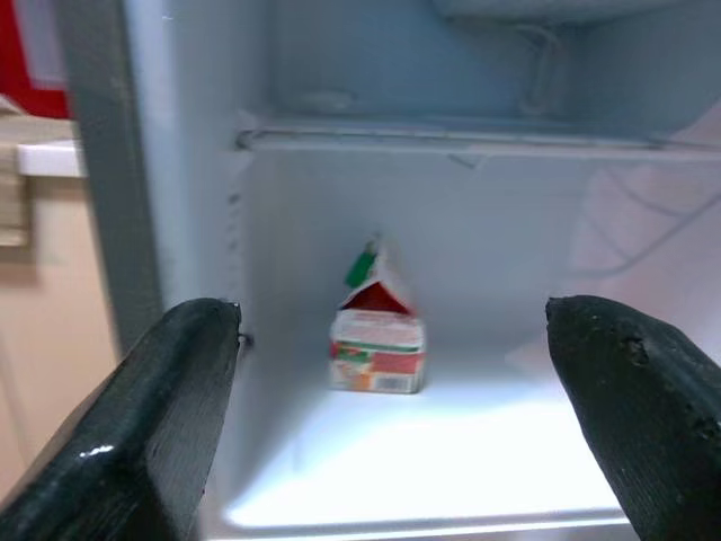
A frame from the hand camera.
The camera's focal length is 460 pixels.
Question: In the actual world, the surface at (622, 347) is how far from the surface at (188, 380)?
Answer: 7.0 cm

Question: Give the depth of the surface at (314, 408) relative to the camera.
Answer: 33.2 cm

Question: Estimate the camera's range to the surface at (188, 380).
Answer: 7.0 cm

